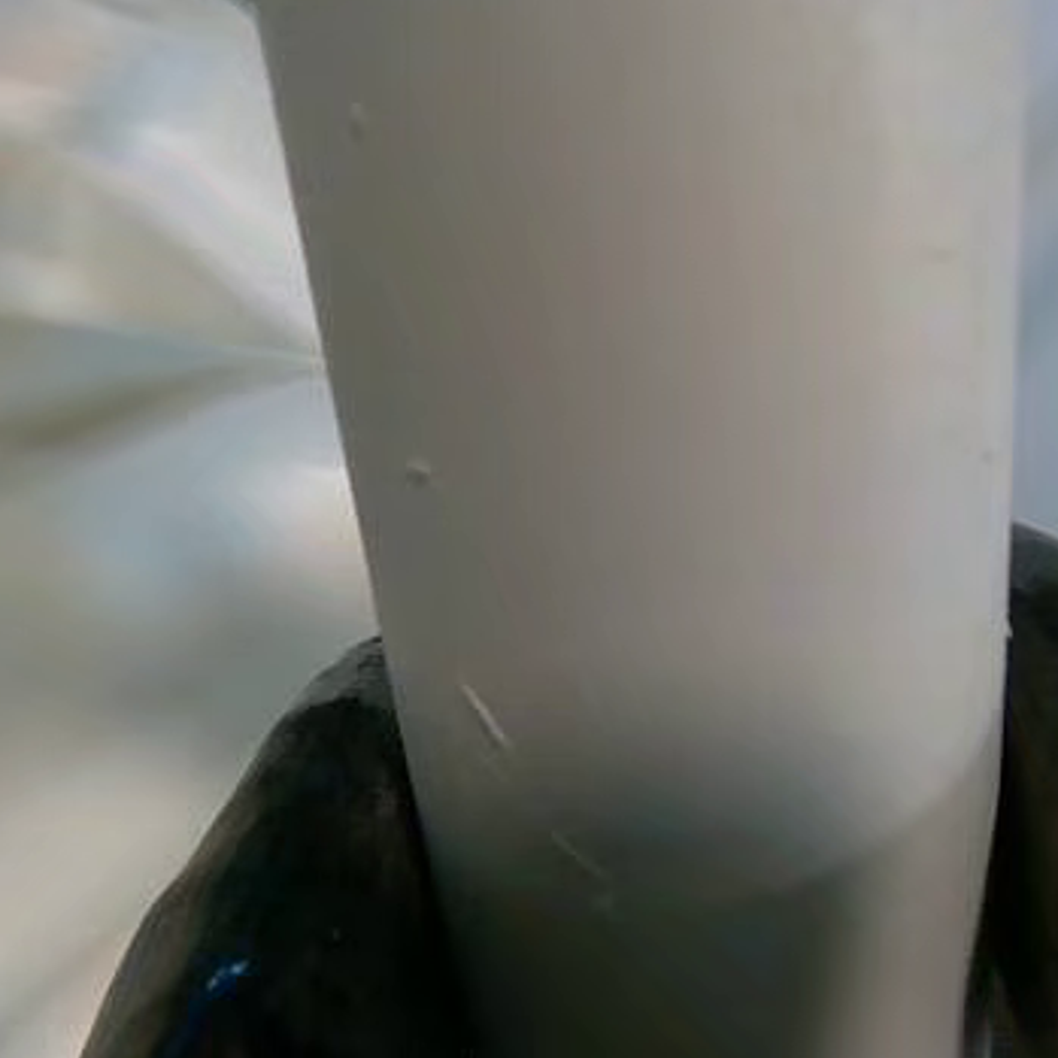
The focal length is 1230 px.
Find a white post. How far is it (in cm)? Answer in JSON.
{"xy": [647, 43], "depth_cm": 5.4}
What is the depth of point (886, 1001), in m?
0.066
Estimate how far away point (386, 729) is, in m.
0.072
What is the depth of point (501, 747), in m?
0.064
